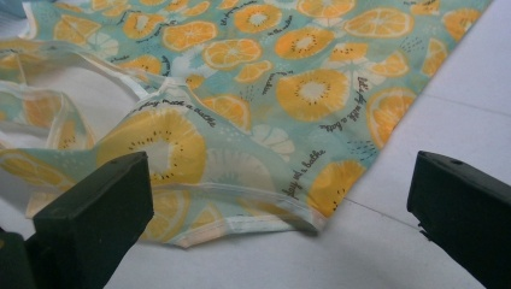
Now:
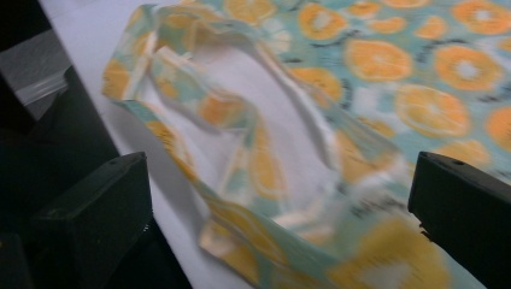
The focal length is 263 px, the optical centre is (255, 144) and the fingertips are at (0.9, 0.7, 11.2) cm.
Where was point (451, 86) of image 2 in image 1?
[248, 33]
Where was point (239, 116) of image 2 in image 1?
[59, 108]
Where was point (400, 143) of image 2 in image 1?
[209, 83]
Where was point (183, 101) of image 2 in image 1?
[13, 118]
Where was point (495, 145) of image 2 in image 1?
[279, 58]
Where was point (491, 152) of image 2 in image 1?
[274, 63]
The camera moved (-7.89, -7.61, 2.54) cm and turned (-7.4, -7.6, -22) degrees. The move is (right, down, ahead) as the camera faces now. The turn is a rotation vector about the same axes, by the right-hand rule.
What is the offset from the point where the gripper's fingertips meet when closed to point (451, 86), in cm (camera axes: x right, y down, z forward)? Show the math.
In image 1: (248, 33)
Lens distortion: small
Without the rotation = (248, 33) rotated by (7.4, 7.6, 22) degrees = (335, 2)
Disparity in x = 335 − 451 = -116 px
Pixels from centre = 335 − 255 = 80 px
Depth = (focal length × move right − pixels from centre × move ahead) / disparity = (263 × (-7.89) − 80 × 2.54) / (-116) = (-2075.07 − 203.2) / (-116) = -2278.27 / (-116) = 19.6 cm
Right of the camera ≈ 14.8 cm
Down from the camera ≈ -4.4 cm
Offset = (right, down, depth) − fingertips = (14.8, -4.4, 19.6) − (0.9, 0.7, 11.2) = (13.9, -5.1, 8.4) cm
Between the fingers? no
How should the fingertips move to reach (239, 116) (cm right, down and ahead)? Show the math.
In image 1: (59, 108)
Lens distortion: small
Without the rotation = (59, 108) rotated by (7.4, 7.6, 22) degrees = (133, 15)
Disparity in x = 133 − 239 = -106 px
Pixels from centre = 133 − 255 = -122 px
Depth = (focal length × move right − pixels from centre × move ahead) / disparity = (263 × (-7.89) − (-122) × 2.54) / (-106) = (-2075.07 − (-309.88)) / (-106) = -1765.19 / (-106) = 16.7 cm
Right of the camera = (x − centre x) × depth / focal length = (239 − 255) × 16.7 / 263 = -1.0 cm
Down from the camera = (y − centre y) × depth / focal length = (116 − 144) × 16.7 / 263 = -1.8 cm
Offset = (right, down, depth) − fingertips = (-1.0, -1.8, 16.7) − (0.9, 0.7, 11.2) = (-1.9, -2.5, 5.5) cm
Between the fingers? no
